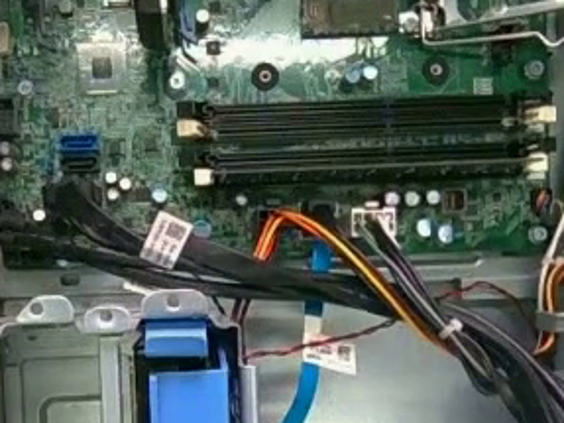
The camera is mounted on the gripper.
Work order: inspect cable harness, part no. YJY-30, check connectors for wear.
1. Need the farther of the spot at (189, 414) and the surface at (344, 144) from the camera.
the surface at (344, 144)
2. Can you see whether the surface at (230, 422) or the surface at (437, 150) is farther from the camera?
the surface at (437, 150)
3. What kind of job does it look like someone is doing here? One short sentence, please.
It looks like someone is inspecting or servicing the inside of an open computer.
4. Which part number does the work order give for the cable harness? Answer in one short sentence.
The work order gives the part number as YJY-30.
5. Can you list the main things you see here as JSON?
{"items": ["green circuit board", "black memory slots", "bundled black cables", "orange and yellow wires", "blue cable", "white labels", "blue plastic part", "metal chassis"]}
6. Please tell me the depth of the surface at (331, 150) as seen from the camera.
roughly 0.346 meters
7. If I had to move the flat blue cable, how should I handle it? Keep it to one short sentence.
Hold it by its connector and pull gently rather than tugging on the cable itself.
